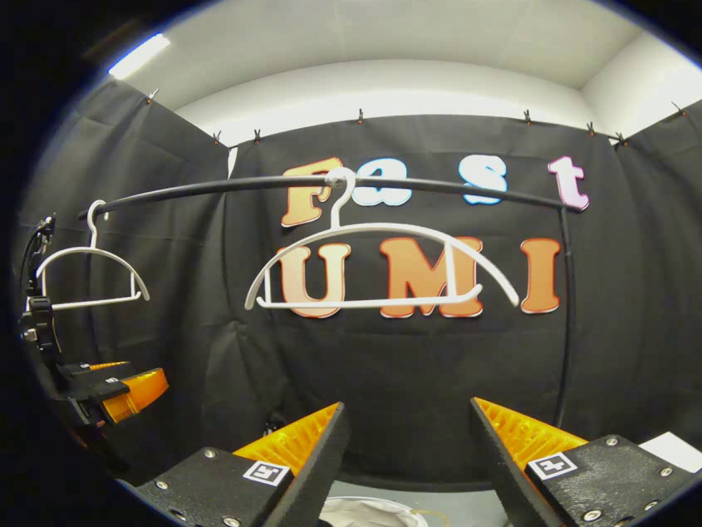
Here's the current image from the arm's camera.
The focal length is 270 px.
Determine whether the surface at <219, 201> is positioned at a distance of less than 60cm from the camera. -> No
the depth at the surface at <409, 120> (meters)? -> Looks like 1.044m.
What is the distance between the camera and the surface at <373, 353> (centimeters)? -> 96.0cm or so.
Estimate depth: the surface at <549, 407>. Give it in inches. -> 27.1in or so.
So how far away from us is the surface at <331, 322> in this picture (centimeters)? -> 103.7cm or so.
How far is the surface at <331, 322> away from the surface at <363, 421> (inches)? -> Roughly 20.2in in a straight line.
